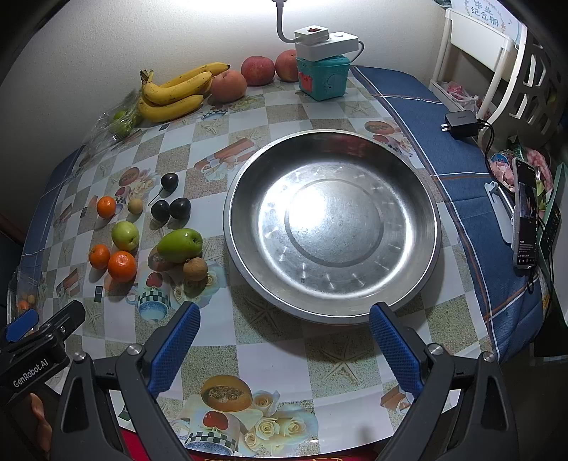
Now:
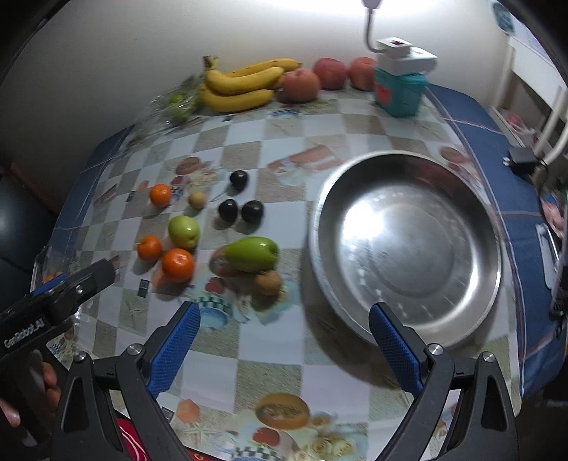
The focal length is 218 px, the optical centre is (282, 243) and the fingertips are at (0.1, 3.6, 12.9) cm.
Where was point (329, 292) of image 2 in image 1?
[245, 270]
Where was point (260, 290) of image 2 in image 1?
[189, 278]
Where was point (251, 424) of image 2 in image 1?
[200, 409]
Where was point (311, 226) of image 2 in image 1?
[224, 212]
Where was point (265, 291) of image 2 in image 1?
[192, 277]
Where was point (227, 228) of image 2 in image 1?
[161, 227]
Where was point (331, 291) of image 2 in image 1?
[246, 269]
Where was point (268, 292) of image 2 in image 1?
[195, 277]
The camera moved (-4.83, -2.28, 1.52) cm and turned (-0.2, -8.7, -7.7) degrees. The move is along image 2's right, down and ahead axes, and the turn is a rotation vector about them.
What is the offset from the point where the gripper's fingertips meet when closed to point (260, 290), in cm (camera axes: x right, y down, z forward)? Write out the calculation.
Same point in image 1: (189, 278)
Lens distortion: too large to triangulate
Depth by eye ≈ 21.0 cm
Right of the camera = (x − centre x) × depth / focal length = (260 − 282) × 21.0 / 218 = -2.1 cm
Down from the camera = (y − centre y) × depth / focal length = (290 − 243) × 21.0 / 218 = 4.5 cm
From the fingertips = (right, down, depth) − fingertips = (-2.1, 4.5, 21.0) − (0.1, 3.6, 12.9) = (-2.2, 0.9, 8.1) cm
Would the fingertips close on that exact spot? no
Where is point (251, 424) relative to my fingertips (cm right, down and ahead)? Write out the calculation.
Same point in image 1: (200, 409)
Lens distortion: too large to triangulate
Depth by eye ≈ 16.0 cm
Right of the camera ≈ -3.1 cm
Down from the camera ≈ 18.1 cm
From the fingertips = (right, down, depth) − fingertips = (-3.1, 18.1, 16.0) − (0.1, 3.6, 12.9) = (-3.2, 14.5, 3.1) cm
Would the fingertips close on that exact spot? no
